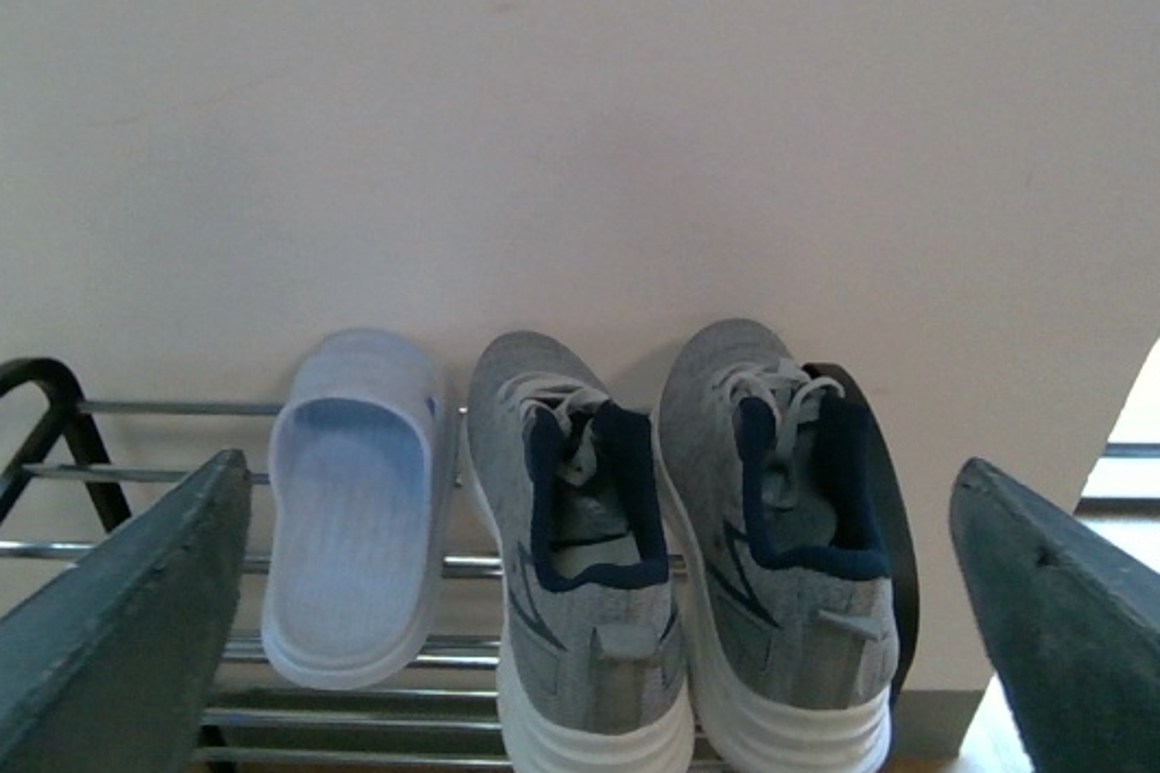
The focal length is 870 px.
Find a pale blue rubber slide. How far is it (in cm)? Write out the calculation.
Position in the image: (363, 433)
Edge pixels: (275, 506), (443, 514)
Apparent size = √((443 − 275)² + (514 − 506)²) = 168 px
Physical size ≈ 8.5 cm
Depth = focal length × physical size ÷ apparent size = 870 × 8.5 ÷ 168 = 44.0 cm
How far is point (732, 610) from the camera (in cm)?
34.1
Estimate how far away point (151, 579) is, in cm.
7.6
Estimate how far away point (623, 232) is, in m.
0.498
